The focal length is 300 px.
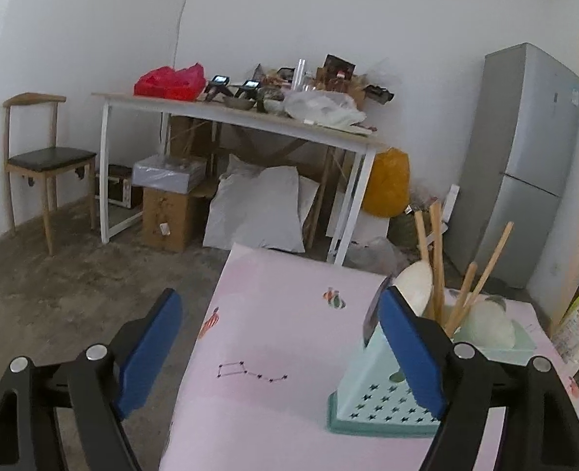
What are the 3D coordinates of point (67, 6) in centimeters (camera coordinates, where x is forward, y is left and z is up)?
(89.2, 118.7, 119.8)

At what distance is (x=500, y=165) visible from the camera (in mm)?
1503

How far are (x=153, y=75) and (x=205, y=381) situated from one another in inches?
46.25

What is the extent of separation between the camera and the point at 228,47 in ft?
6.480

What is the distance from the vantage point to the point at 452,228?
2.045m

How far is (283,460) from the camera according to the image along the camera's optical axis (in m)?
0.220

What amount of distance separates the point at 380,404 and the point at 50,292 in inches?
45.85

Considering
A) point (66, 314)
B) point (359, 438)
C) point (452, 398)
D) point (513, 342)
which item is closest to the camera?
point (452, 398)

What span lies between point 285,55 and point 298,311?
6.787 ft

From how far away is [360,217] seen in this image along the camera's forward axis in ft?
5.853

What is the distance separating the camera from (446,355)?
7.7cm

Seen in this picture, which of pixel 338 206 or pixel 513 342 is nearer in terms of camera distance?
pixel 513 342

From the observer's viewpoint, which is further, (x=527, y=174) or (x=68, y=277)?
(x=527, y=174)

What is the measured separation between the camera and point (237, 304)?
0.443 metres

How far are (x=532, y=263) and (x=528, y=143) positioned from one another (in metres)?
0.866

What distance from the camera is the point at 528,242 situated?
1576 millimetres

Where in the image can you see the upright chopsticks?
(435, 265)

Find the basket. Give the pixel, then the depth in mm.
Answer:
(382, 412), 238 mm

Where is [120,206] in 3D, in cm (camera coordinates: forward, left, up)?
(164.4, 104.5, 16.6)
